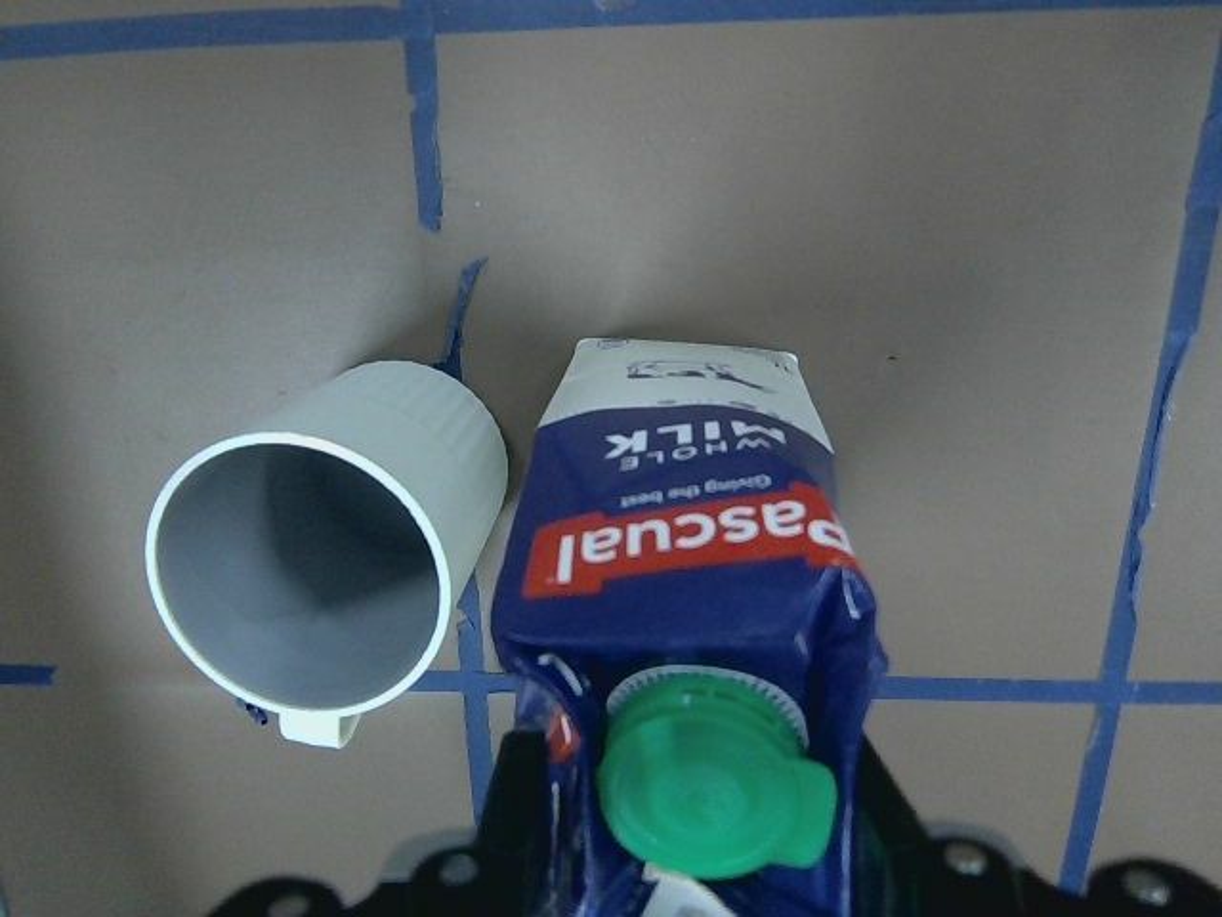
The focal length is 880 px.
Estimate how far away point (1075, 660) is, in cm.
33.1
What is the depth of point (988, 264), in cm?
28.5
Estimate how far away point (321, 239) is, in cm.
29.7
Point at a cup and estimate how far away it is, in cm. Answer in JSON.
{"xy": [316, 543], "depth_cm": 30.5}
